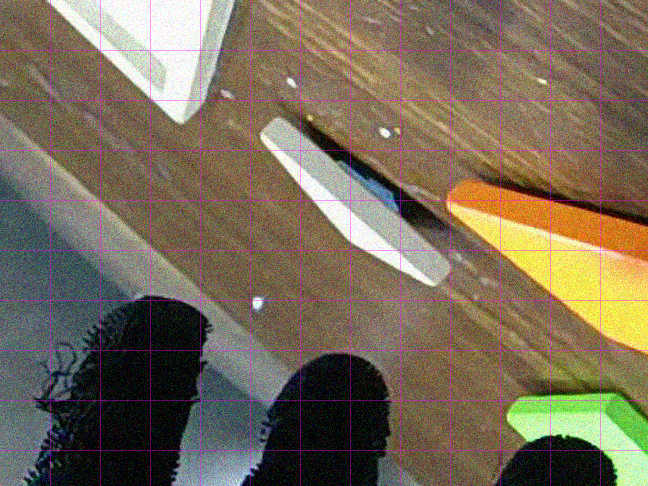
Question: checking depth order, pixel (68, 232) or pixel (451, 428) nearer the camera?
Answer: pixel (451, 428)

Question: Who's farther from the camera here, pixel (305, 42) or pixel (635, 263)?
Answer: pixel (305, 42)

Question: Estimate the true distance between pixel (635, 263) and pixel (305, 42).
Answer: 9.5 cm

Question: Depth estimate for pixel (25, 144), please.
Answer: 58.6 cm

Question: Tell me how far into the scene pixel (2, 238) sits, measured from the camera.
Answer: 58.4 cm

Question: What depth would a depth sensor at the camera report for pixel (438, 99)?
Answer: 20.4 cm

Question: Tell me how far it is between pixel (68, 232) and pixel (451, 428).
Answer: 31.0 cm

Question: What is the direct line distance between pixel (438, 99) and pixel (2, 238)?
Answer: 45.4 cm

